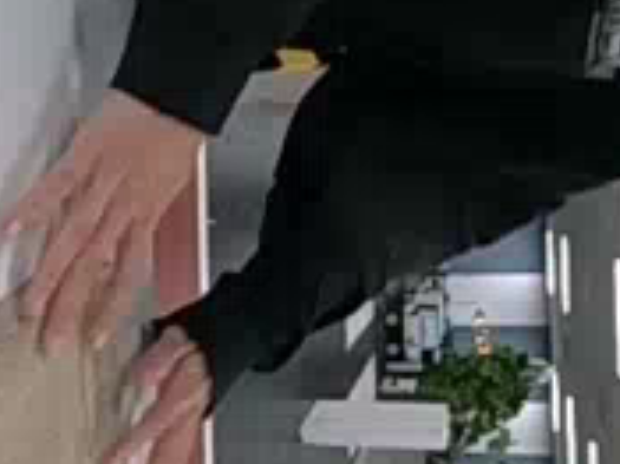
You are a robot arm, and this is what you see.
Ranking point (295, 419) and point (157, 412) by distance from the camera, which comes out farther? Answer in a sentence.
My answer is point (295, 419).

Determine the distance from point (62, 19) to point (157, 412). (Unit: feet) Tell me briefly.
About 1.0 feet, straight-line.

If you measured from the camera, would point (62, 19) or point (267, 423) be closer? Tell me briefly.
Point (62, 19), it seems.

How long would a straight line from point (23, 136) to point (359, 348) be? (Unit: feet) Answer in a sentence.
It comes to 23.1 feet.

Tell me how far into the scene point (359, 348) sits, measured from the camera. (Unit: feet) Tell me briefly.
24.1 feet from the camera.

